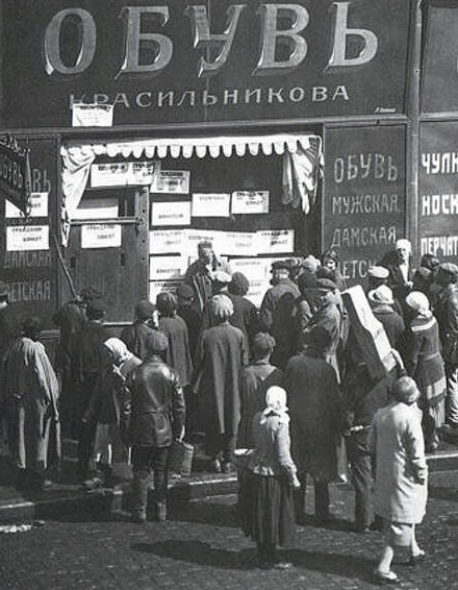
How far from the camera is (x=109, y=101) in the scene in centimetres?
1617

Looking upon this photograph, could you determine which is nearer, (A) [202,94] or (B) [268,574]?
(B) [268,574]

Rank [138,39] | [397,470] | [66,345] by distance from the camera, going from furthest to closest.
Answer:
1. [138,39]
2. [66,345]
3. [397,470]

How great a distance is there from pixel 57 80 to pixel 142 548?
5.96m

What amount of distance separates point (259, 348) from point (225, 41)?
5.13 m

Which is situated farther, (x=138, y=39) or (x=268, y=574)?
(x=138, y=39)

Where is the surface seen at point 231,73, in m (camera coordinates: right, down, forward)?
(0.03, -2.49, 16.53)

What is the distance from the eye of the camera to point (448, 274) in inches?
587

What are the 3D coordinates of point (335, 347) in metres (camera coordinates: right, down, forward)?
(1.03, 0.51, 14.22)

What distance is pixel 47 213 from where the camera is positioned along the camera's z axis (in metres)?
16.1

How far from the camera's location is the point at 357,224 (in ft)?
57.2

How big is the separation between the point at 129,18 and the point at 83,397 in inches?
186

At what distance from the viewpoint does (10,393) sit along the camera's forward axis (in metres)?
12.9

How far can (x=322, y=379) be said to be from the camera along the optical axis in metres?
12.2

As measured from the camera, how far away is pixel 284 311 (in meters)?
14.8

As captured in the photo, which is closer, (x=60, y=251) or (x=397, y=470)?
(x=397, y=470)

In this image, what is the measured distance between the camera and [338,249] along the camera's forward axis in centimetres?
1737

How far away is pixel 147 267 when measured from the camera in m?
16.9

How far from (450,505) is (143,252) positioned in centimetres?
524

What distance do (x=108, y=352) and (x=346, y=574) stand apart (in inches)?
114

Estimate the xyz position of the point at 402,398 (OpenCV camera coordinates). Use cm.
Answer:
(132, 79, 1123)

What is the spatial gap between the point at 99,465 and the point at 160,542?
1.64 m

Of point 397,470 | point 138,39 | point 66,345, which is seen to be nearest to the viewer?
point 397,470
